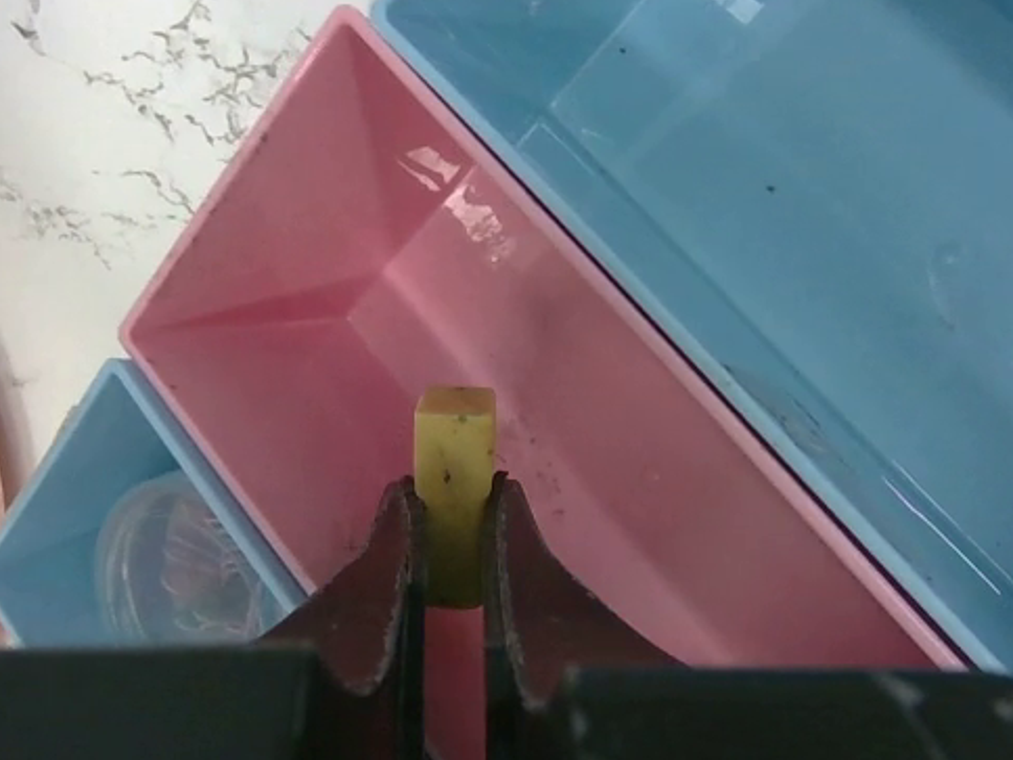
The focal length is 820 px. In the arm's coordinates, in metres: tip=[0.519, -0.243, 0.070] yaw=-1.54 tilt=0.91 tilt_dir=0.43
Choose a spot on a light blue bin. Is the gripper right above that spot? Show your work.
Light blue bin: at (823, 118)
Where the gripper would land: (552, 467)
Gap right in the picture ≈ 0.056 m
Gap up in the picture ≈ 0.072 m
Picture right, in the arm's axes = (cos(yaw), sin(yaw)) = (cos(-1.54), sin(-1.54)) = (0.031, -1.000)
Picture up, in the arm's axes = (-sin(yaw), cos(yaw)) = (1.000, 0.031)
Move = gap right × picture right + gap up × picture up = 0.056 × (0.031, -1.000) + 0.072 × (1.000, 0.031) = (0.074, -0.054) m
Goal = tip + move = (0.519, -0.243) + (0.074, -0.054) = (0.593, -0.297) m
Distance to move = √(0.074² + (-0.054)²) = 0.092 m
Lined up (within 0.02 m)? 0.092 ≥ 0.02, so no
